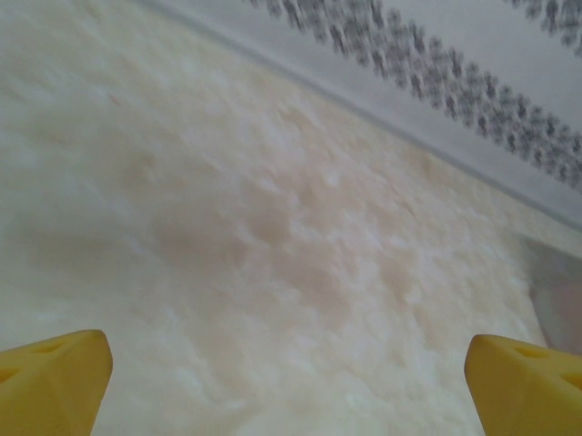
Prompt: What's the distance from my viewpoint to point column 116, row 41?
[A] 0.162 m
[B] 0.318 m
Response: B

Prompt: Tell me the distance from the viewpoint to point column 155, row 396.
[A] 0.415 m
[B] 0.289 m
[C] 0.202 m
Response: C

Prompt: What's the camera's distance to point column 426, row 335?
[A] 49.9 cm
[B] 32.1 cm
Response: B

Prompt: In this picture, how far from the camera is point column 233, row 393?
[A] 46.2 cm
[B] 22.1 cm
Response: B

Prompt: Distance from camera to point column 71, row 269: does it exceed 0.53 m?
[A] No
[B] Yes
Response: A

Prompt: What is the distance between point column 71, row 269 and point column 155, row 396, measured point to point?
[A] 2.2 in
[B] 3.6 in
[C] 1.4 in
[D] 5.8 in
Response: B

